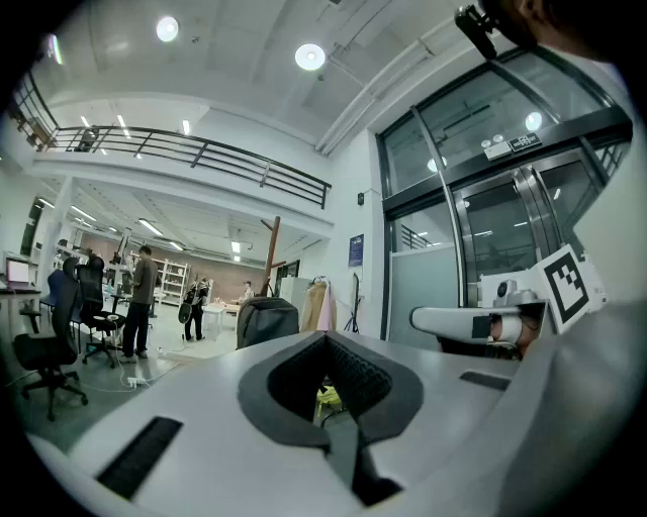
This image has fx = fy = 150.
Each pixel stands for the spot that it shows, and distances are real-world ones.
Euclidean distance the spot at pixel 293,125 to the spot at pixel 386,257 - 3.62 m
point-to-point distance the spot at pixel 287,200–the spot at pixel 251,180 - 0.82 m
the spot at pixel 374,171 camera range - 2.24 m
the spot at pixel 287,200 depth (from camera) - 2.47 m
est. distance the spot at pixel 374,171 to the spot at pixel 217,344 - 4.91 m
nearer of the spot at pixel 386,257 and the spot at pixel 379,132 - The spot at pixel 386,257
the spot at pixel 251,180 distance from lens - 2.44 m
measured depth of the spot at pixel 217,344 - 2.92 m
